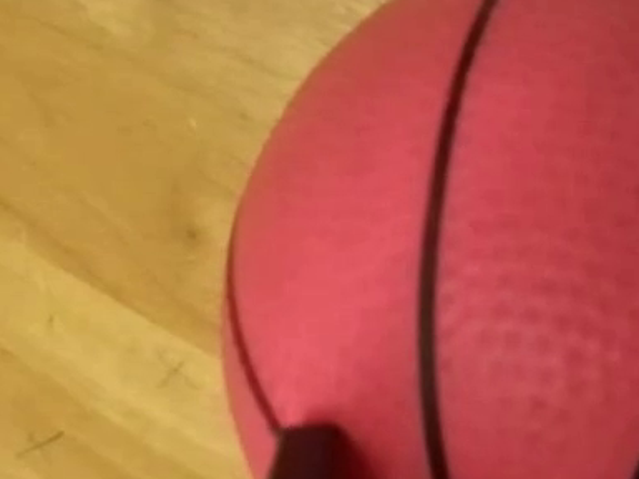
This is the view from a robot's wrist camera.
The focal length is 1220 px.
Next, the distance between pixel (x=312, y=445) and the basketball at (x=616, y=312). Use a full sentence.
Answer: The 3D distance between pixel (x=312, y=445) and the basketball at (x=616, y=312) comes to 1.6 inches.
Estimate the distance from the camera to pixel (x=239, y=478). Tell me briefly.
Answer: Pixel (x=239, y=478) appears at a camera distance of 14.4 inches.
How far is pixel (x=211, y=22) away from pixel (x=165, y=148)? Tell me briefly.
Answer: As the crow flies, pixel (x=211, y=22) to pixel (x=165, y=148) is 1.5 inches.
At what distance from the camera does pixel (x=312, y=445) appear? Tell me briefly.
Answer: From the lens, pixel (x=312, y=445) is about 5.8 inches away.
